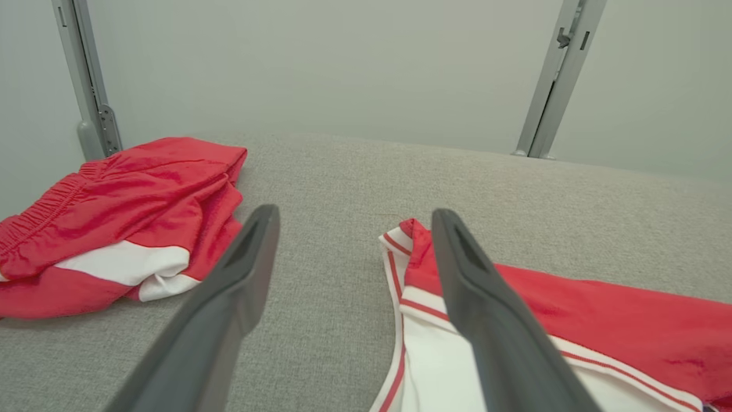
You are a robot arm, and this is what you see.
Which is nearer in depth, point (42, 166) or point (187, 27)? Point (42, 166), by the look of it.
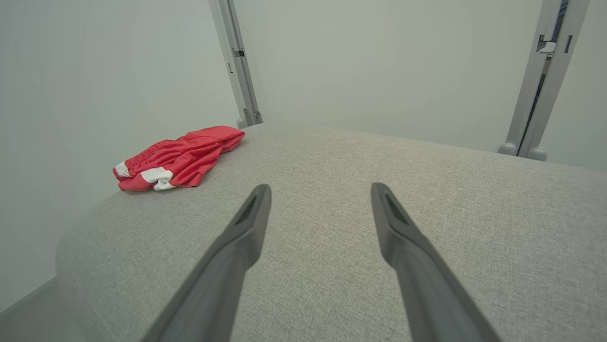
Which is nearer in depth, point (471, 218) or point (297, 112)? Point (471, 218), by the look of it.
